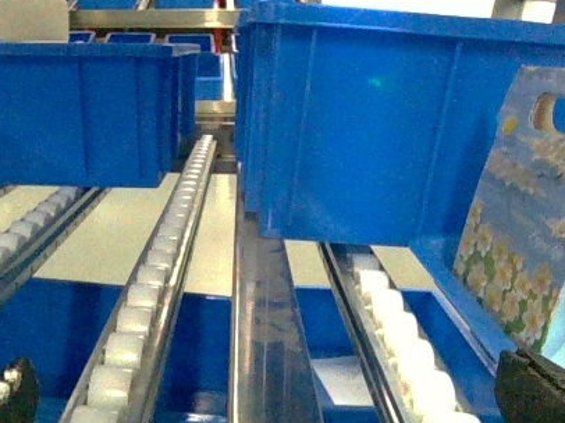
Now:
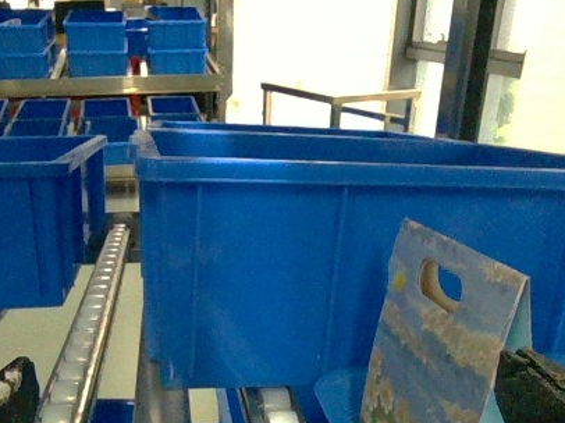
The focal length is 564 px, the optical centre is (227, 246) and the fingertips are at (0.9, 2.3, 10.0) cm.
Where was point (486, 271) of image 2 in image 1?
out of view
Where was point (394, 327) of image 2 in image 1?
[500, 172]
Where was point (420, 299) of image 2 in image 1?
[533, 134]
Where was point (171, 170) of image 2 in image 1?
[289, 13]
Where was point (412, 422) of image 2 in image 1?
[512, 253]
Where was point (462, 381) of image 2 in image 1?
out of view
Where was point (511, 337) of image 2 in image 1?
out of view
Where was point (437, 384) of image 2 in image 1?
[544, 208]
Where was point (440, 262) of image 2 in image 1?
[559, 92]
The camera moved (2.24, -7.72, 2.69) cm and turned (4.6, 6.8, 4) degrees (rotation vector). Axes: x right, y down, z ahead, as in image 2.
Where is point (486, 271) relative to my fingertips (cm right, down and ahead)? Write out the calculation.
In image 1: out of view, so can't triangulate
Estimated depth ~ 25.9 cm
Right of the camera = (x - centre x) * depth / focal length = (486 - 227) * 25.9 / 564 = 11.9 cm
Down from the camera = (y - centre y) * depth / focal length = (271 - 246) * 25.9 / 564 = 1.1 cm
Offset = (right, down, depth) - fingertips = (11.9, 1.1, 25.9) - (0.9, 2.3, 10.0) = (11.0, -1.2, 15.9) cm
Between the fingers? no
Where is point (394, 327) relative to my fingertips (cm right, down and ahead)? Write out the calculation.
In image 1: (500, 172)
Lens distortion: small
With the camera's turn undone = (500, 172) rotated by (-4.6, -6.8, -4) degrees = (416, 205)
Shift in y = 205 - 327 = -122 px
Pixels from centre = 205 - 246 = -41 px
Depth = (focal length * move down - pixels from centre * move ahead) / shift = (564 * (-7.72) - (-41) * 2.69) / (-122) = (-4354.08 - (-110.29)) / (-122) = -4243.79 / (-122) = 34.8 cm
Right of the camera = (x - centre x) * depth / focal length = (394 - 227) * 34.8 / 564 = 10.3 cm
Down from the camera = (y - centre y) * depth / focal length = (327 - 246) * 34.8 / 564 = 5.0 cm
Offset = (right, down, depth) - fingertips = (10.3, 5.0, 34.8) - (0.9, 2.3, 10.0) = (9.4, 2.7, 24.8) cm
Between the fingers? no
